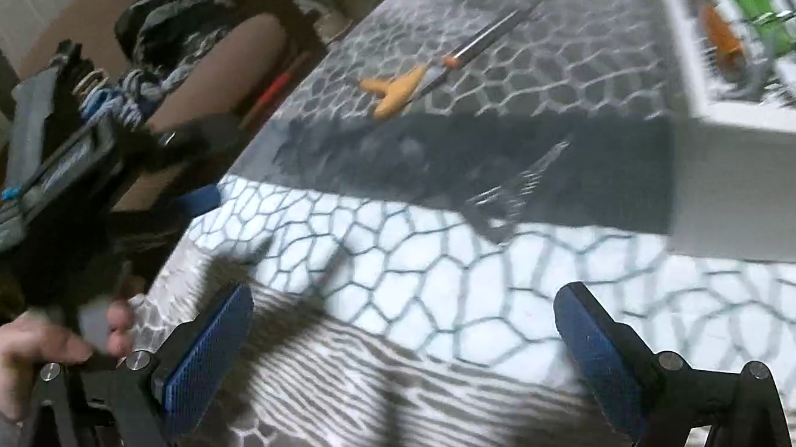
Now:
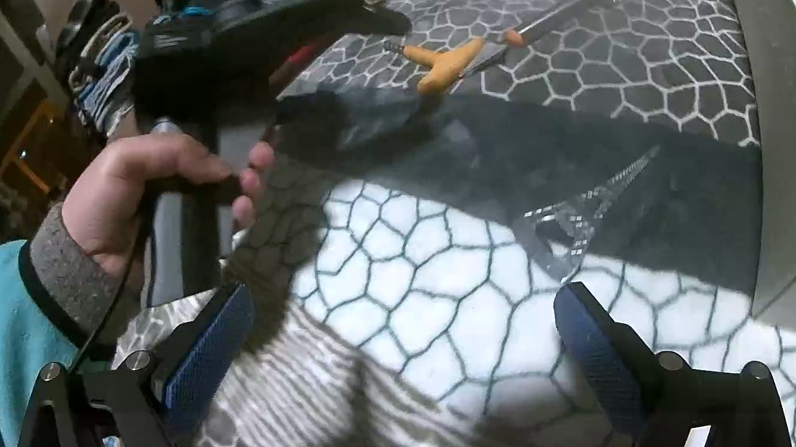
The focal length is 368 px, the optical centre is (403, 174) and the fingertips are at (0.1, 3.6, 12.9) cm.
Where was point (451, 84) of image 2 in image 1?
[402, 108]
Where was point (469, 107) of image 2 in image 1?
[418, 124]
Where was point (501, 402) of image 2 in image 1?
[467, 344]
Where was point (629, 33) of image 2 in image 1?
[551, 42]
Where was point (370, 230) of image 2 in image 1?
[349, 232]
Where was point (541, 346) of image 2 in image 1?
[493, 296]
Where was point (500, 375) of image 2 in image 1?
[463, 323]
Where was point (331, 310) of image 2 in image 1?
[324, 298]
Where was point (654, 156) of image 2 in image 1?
[570, 140]
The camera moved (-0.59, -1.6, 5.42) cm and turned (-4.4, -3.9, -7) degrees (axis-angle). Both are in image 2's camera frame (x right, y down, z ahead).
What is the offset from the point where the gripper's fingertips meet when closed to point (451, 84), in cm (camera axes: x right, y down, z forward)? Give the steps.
Same point in image 1: (402, 108)
Lens distortion: too large to triangulate
Estimated depth: about 28.6 cm
Right of the camera: about 3.9 cm
Down from the camera: about -7.2 cm
From the fingertips = (right, down, depth) - fingertips = (3.9, -7.2, 28.6) - (0.1, 3.6, 12.9) = (3.8, -10.8, 15.7) cm
Between the fingers? no
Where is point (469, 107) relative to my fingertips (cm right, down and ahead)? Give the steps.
Same point in image 1: (418, 124)
Lens distortion: small
Corrected for the turn = (418, 124) rotated by (4.4, 3.9, 7) degrees = (451, 98)
Shift in x = 451 - 469 = -18 px
Pixels from centre = 451 - 403 = 48 px
Depth = (focal length * move right - pixels from centre * move ahead) / shift = (368 * (-0.59) - 48 * 5.42) / (-18) = (-217.12 - 260.16) / (-18) = -477.28 / (-18) = 26.5 cm
Right of the camera: about 4.9 cm
Down from the camera: about -5.0 cm
From the fingertips = (right, down, depth) - fingertips = (4.9, -5.0, 26.5) - (0.1, 3.6, 12.9) = (4.8, -8.6, 13.6) cm
Between the fingers? no
